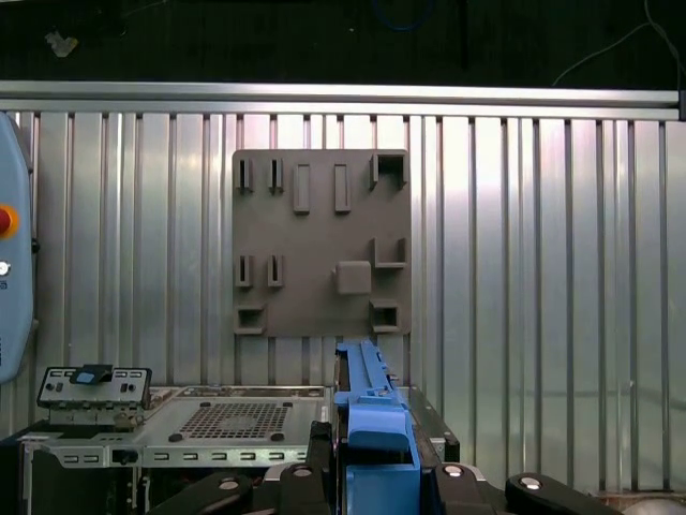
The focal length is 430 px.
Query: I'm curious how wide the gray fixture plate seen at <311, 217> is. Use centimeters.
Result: I'd estimate 20.3 centimeters.
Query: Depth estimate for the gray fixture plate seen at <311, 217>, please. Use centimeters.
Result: Roughly 48.9 centimeters.
